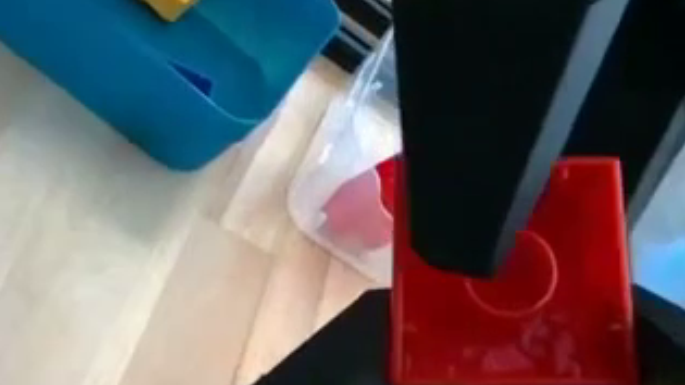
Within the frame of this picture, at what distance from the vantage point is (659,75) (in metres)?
0.13

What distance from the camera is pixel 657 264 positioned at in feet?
8.09

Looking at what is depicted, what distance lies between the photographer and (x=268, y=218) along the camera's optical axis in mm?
404

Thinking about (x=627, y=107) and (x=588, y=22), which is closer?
(x=588, y=22)

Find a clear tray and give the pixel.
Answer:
(353, 194)

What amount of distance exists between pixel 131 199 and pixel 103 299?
56 millimetres

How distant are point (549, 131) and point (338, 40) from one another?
0.41m

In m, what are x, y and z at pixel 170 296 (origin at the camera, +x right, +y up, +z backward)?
(-0.081, -0.050, -0.348)

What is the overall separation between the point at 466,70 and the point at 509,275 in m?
0.03

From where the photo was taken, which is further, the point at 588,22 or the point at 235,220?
the point at 235,220

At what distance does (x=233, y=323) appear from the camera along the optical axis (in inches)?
14.15

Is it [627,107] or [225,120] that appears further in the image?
[225,120]

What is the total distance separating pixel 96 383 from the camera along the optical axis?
1.012 feet

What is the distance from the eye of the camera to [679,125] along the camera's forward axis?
0.13m

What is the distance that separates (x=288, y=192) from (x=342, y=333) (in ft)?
1.09

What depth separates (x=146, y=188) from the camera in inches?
14.57

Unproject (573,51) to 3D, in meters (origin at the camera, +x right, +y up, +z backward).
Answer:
(0.028, 0.017, -0.083)

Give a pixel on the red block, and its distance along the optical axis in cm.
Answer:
(512, 303), 9.1 cm

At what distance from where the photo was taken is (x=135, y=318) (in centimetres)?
33.3
